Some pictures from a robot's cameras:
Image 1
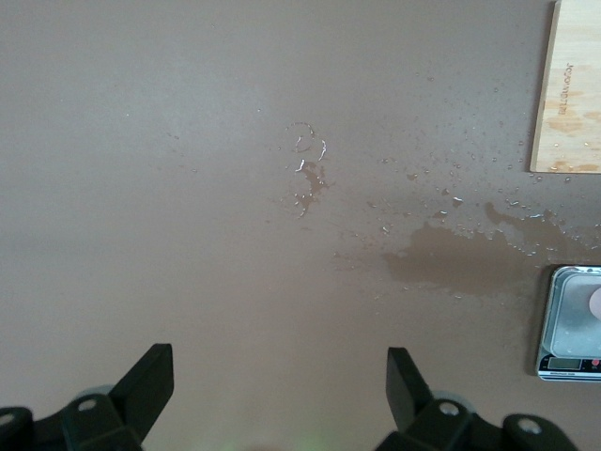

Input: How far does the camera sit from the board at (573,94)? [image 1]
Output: Around 52.6 cm.
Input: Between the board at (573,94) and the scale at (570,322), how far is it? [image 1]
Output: Around 34.9 cm.
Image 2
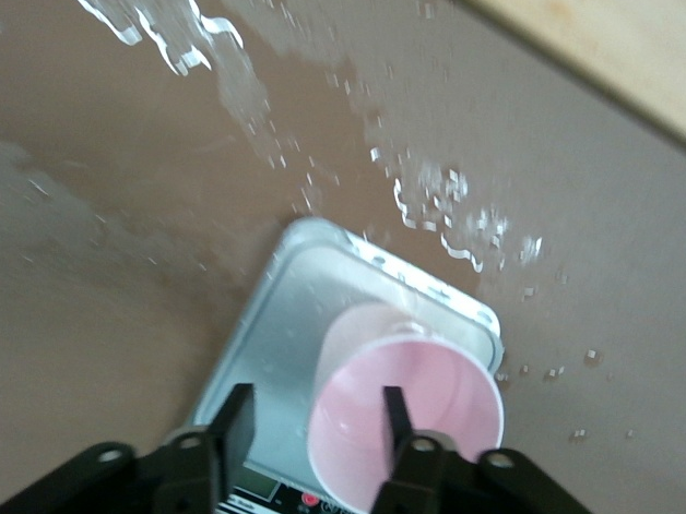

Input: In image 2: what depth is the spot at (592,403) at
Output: Around 29.4 cm.
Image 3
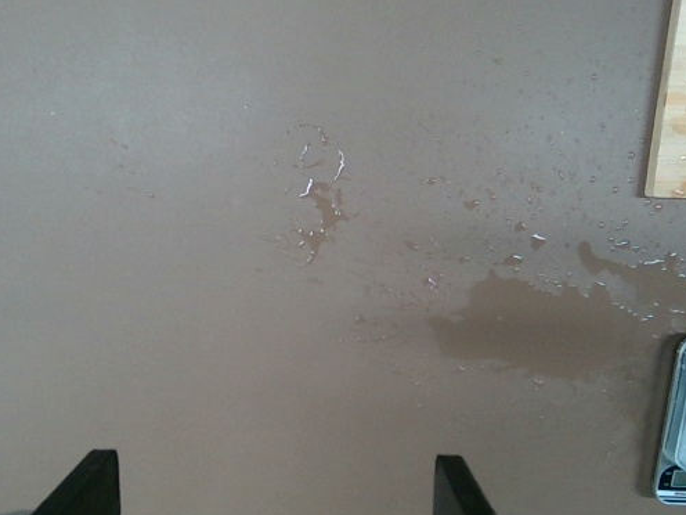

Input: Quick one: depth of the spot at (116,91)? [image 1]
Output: Around 54.5 cm.
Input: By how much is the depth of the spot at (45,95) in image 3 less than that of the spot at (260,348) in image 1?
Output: 9.0 cm.
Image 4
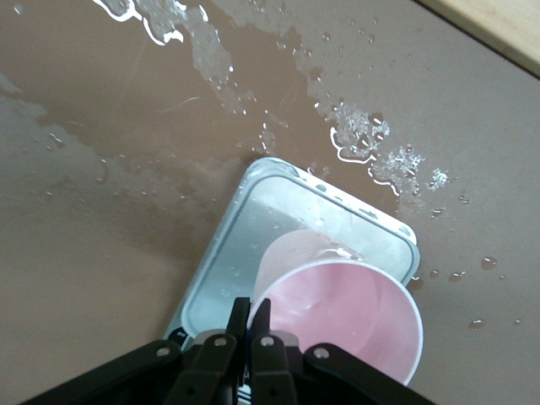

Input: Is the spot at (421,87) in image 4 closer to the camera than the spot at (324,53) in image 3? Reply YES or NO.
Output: YES.
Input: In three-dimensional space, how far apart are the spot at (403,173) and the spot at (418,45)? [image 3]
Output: Around 12.8 cm.
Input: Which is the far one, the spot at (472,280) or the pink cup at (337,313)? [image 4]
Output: The spot at (472,280).
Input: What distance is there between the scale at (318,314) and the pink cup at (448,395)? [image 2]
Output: Around 8.3 cm.
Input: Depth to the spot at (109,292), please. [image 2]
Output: Around 26.2 cm.
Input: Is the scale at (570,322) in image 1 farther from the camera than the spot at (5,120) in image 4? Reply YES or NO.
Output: YES.
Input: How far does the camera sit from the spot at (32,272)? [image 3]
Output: Around 56.9 cm.
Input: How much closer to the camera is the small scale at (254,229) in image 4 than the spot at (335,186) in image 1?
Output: 34.3 cm.
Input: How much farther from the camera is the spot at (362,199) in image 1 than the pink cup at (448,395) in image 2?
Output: 34.9 cm.
